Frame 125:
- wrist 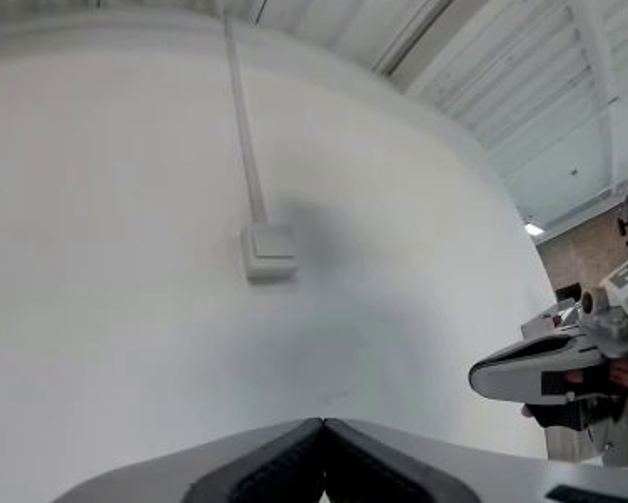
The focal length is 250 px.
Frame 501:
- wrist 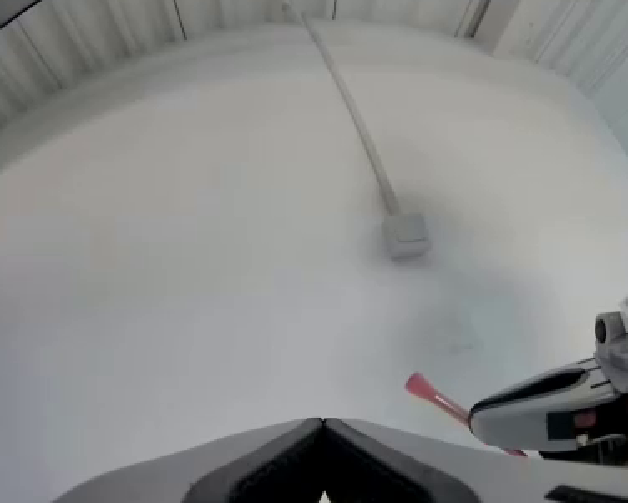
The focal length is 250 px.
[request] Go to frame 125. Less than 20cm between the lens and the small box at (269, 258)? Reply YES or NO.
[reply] NO
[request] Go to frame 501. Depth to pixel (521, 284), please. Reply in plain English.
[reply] Relative to the camera, pixel (521, 284) sits at a depth of 52.2cm.
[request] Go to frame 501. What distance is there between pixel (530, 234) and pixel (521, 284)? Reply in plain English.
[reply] distance from pixel (530, 234) to pixel (521, 284) is roughly 17.3cm
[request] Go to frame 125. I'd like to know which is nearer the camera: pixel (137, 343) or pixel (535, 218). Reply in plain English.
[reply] When pixel (137, 343) and pixel (535, 218) are compared by distance to the camera, the closer is pixel (137, 343).
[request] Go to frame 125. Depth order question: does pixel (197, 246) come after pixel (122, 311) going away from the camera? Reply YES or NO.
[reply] YES
